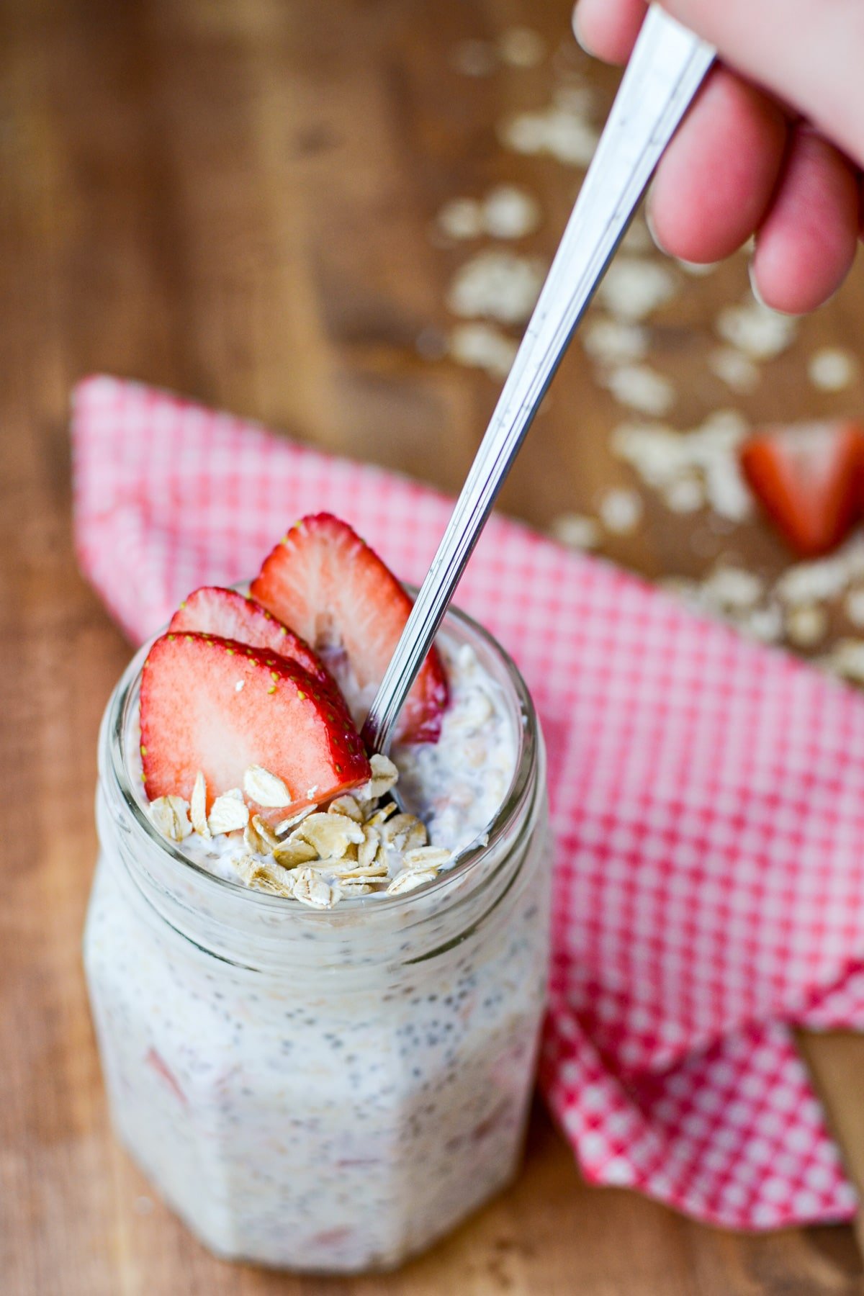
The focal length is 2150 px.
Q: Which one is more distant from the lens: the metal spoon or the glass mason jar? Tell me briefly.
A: That would be the glass mason jar.
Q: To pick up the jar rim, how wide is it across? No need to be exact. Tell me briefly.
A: 3 inches or so.
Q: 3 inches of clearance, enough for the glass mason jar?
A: nope
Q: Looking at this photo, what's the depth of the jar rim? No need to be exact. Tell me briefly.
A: Maybe 14 inches.
